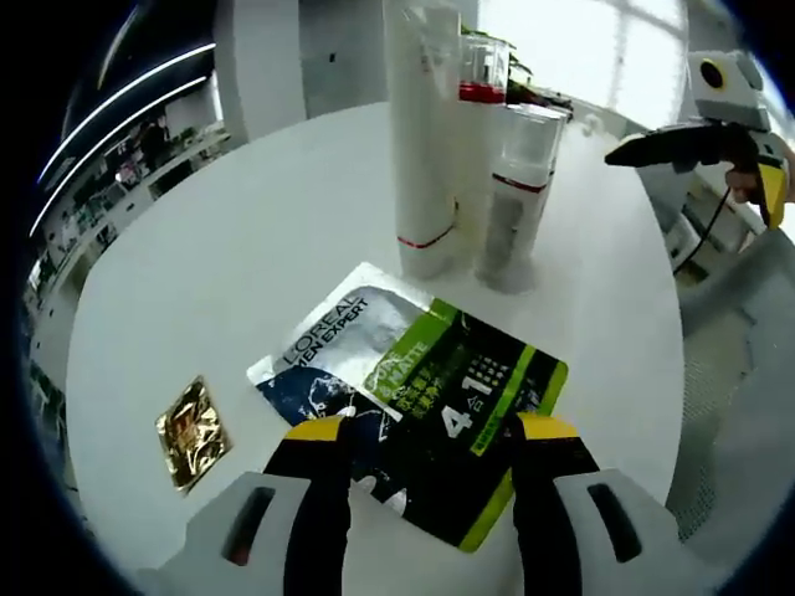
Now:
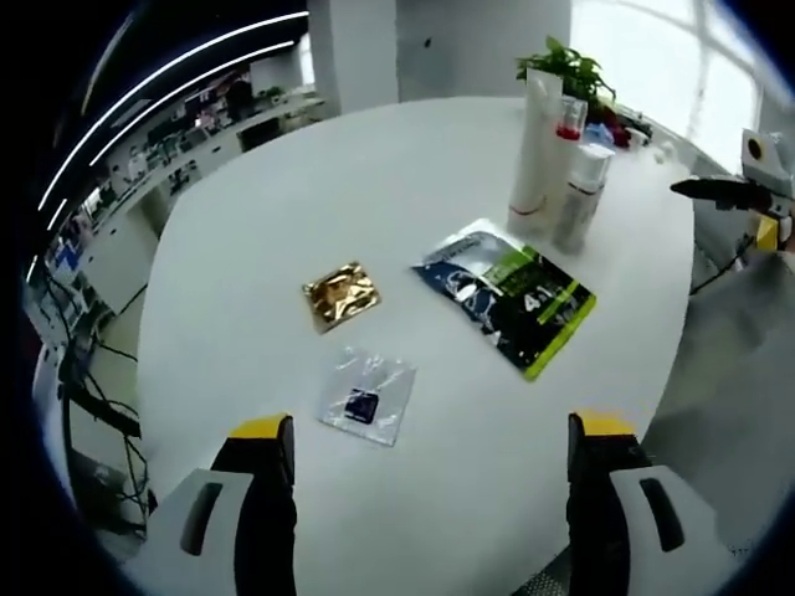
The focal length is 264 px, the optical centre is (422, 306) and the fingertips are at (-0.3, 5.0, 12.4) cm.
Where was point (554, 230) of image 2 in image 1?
[480, 257]
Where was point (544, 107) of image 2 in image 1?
[426, 43]
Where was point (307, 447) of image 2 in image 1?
out of view
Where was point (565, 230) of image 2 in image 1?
[499, 255]
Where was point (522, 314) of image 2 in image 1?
[441, 450]
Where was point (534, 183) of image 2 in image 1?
[429, 188]
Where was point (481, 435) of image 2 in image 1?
out of view
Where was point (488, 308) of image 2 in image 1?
[379, 450]
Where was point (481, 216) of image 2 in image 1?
[364, 260]
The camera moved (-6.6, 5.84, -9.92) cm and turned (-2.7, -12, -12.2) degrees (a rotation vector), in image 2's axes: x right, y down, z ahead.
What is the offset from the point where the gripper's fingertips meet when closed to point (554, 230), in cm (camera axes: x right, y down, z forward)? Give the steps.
In image 1: (480, 257)
Lens distortion: too large to triangulate
Depth by eye ≈ 25.8 cm
Right of the camera ≈ 14.6 cm
Down from the camera ≈ -8.4 cm
Offset = (right, down, depth) − fingertips = (14.6, -8.4, 25.8) − (-0.3, 5.0, 12.4) = (14.9, -13.4, 13.4) cm
Between the fingers? no
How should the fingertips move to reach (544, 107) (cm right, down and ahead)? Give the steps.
In image 1: (426, 43)
Lens distortion: too large to triangulate
Depth by eye ≈ 16.0 cm
Right of the camera ≈ 10.5 cm
Down from the camera ≈ -17.1 cm
Offset = (right, down, depth) − fingertips = (10.5, -17.1, 16.0) − (-0.3, 5.0, 12.4) = (10.8, -22.1, 3.6) cm
Between the fingers? no
